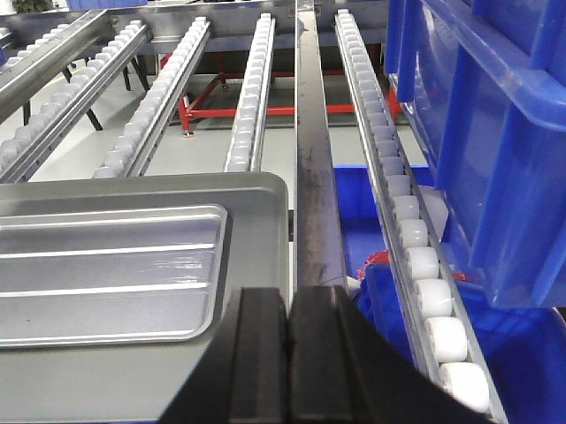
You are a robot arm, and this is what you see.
For this image, determine the depth of the silver tray seen at 106,275. [metres] Just the number.
0.360

How far from the camera would you say the surface at 154,260 is (metres)? Just the number.
0.371

What is the distance between the camera and the surface at 109,256 (metres)? Just the number.
0.380

the depth at the surface at 116,213 (metres)? Just the number.
0.423

Give the depth of the surface at 409,378 relative to the camera. [metres] Just the number.
0.073

depth check: the surface at 105,409 vs the surface at 439,402, which is farther
surface at 105,409

Tell me the distance between the camera and the surface at 436,22. [metres] Just the number.
0.404

